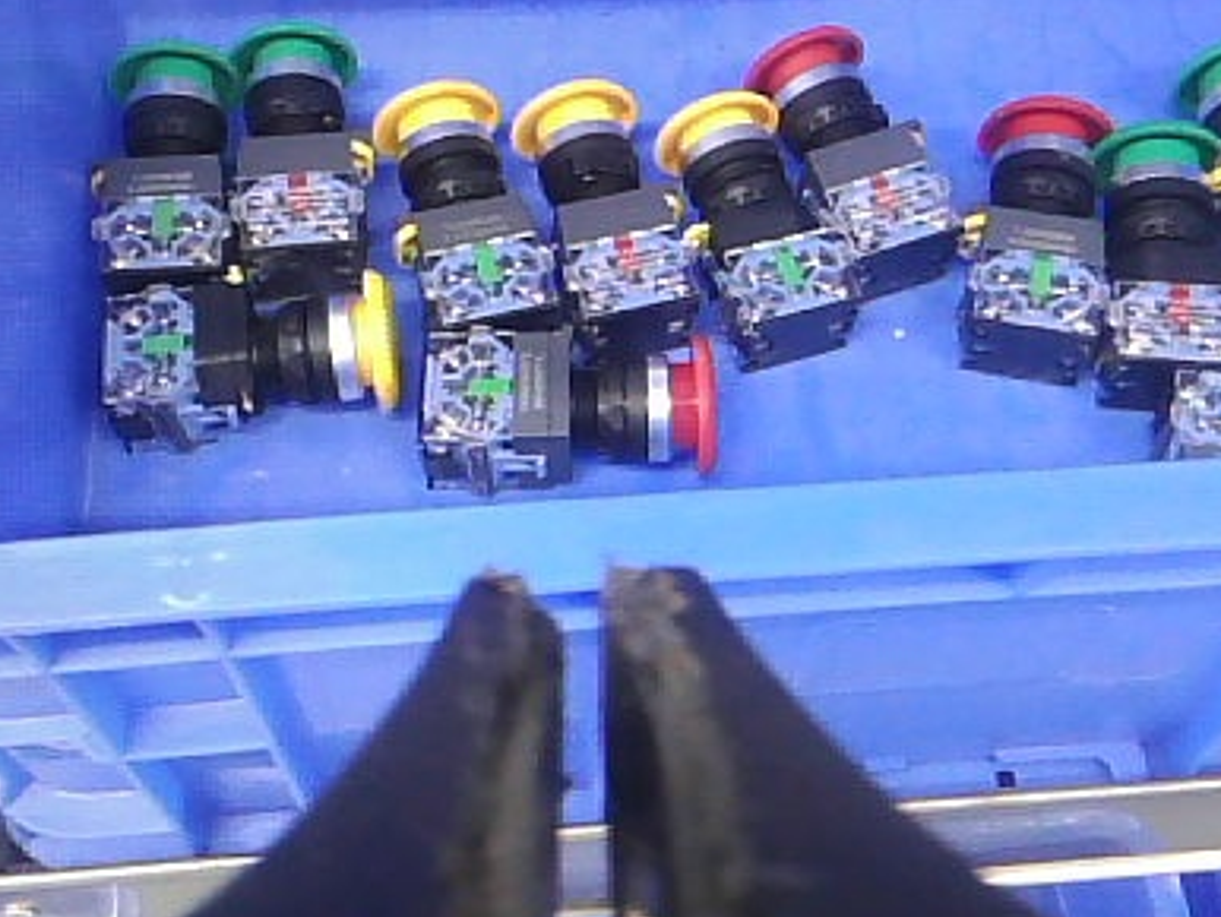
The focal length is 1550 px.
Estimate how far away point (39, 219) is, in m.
0.391
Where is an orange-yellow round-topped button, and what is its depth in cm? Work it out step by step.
Pixel: (732, 109)
Opposite edges: (657, 150), (767, 101)
Size in pixels = sqrt((767 - 657)^2 + (150 - 101)^2) = 120 px
True size: about 3.4 cm
Depth = focal length * true size / size in pixels = 1550 * 3.4 / 120 = 43.9 cm
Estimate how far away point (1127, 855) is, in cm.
35.4
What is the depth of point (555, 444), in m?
0.393
